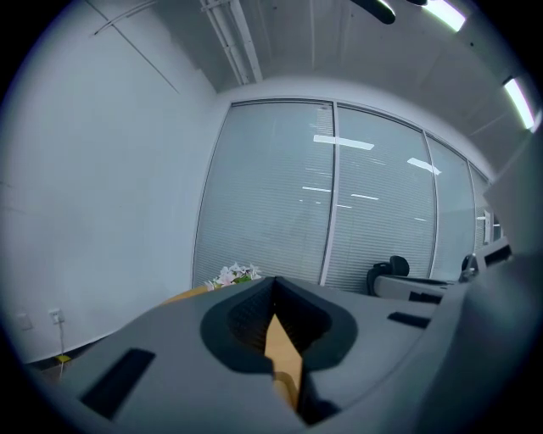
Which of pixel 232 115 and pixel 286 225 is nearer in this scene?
pixel 286 225

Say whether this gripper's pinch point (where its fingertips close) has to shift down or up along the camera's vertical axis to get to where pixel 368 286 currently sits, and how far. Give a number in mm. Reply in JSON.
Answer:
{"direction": "down", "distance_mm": 305}

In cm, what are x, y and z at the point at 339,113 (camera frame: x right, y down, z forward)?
(61.2, -95.4, 89.4)

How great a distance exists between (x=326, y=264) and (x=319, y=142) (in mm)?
934

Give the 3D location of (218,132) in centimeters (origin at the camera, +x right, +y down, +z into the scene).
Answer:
(-49.9, -78.5, 100.3)

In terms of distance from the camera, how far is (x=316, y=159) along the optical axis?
90.0cm

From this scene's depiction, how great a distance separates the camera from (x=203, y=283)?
93.9 centimetres

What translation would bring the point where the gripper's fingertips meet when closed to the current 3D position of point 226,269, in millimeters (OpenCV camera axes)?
(-199, 167, 387)

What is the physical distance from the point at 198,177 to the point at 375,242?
1504 millimetres

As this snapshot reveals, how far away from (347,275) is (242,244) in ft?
2.657

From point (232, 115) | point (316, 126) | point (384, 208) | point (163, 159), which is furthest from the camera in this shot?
point (232, 115)

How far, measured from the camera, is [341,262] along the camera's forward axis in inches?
32.50

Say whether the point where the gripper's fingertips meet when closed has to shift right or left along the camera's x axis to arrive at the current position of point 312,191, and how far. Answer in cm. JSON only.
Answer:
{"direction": "right", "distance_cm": 28.1}

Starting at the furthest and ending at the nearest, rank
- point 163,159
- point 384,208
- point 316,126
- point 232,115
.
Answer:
point 232,115 > point 316,126 > point 384,208 > point 163,159

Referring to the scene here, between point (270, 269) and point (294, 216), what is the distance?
41.9cm

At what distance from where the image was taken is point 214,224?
3.151 feet

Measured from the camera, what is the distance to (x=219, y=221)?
37.68 inches

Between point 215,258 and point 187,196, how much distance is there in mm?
547

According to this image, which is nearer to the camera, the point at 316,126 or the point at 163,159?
the point at 163,159

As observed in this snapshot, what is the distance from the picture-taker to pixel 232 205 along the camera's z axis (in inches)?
37.48

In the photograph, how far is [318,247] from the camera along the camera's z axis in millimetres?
861

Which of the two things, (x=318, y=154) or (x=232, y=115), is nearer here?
(x=318, y=154)

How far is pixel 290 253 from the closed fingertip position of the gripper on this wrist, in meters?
0.805

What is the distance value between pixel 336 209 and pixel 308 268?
0.462m

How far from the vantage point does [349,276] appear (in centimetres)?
80.7

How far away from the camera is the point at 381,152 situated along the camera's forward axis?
82.8 centimetres

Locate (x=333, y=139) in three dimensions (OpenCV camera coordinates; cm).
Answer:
(50.0, -63.9, 89.1)
